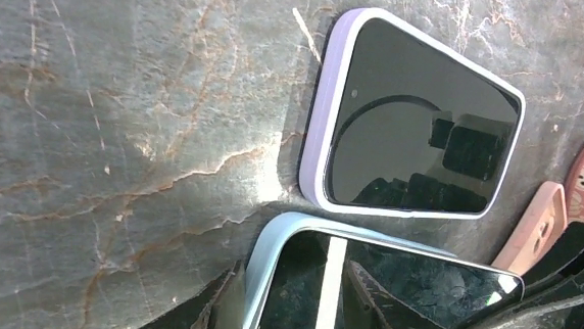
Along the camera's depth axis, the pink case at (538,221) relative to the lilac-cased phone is farther.
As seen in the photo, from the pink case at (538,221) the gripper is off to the left.
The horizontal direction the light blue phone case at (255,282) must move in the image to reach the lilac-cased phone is right.
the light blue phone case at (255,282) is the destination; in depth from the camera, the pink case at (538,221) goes closer
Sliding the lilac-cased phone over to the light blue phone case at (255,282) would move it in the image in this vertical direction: down.
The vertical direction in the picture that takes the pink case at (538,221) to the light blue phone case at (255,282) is down.
